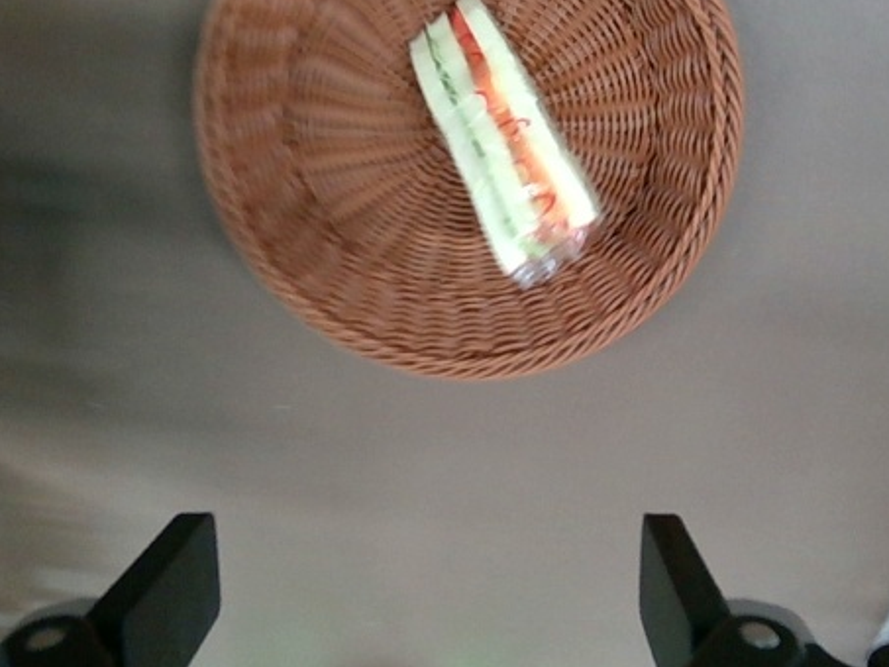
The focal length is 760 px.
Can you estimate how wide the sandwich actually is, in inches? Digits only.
2.0
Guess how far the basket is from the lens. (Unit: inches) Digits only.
18.4
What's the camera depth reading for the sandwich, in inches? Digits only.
14.6
